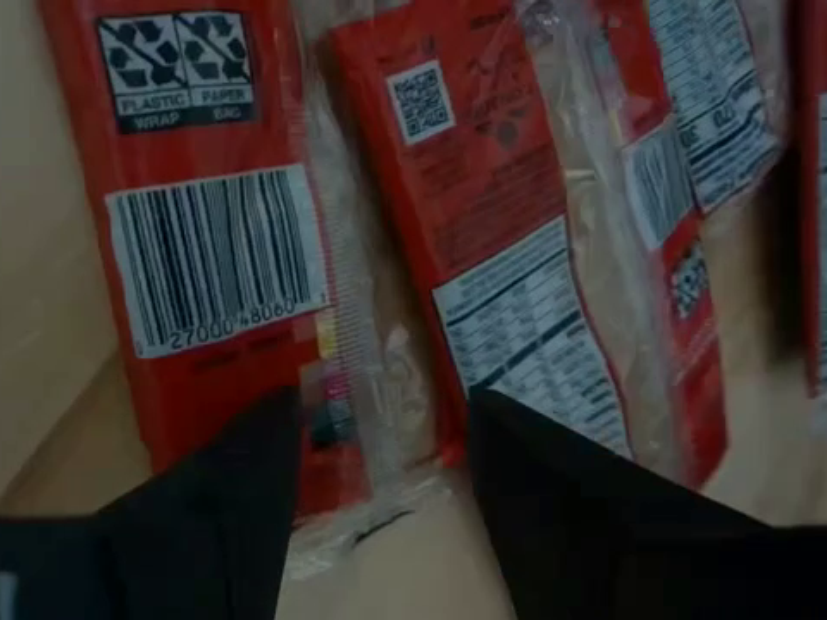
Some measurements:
[INFO] forward distance from the fingertips along the gripper's axis to the nutrition label at [522, 343]: 1.9 cm
[INFO] planar gripper move to the nutrition label at [522, 343]: 3.2 cm right / 0.7 cm up
[INFO] fingertip distance (the red packet at [178, 68]): 7.2 cm
[INFO] hand lateral shift for the barcode at [219, 257]: 3.0 cm left
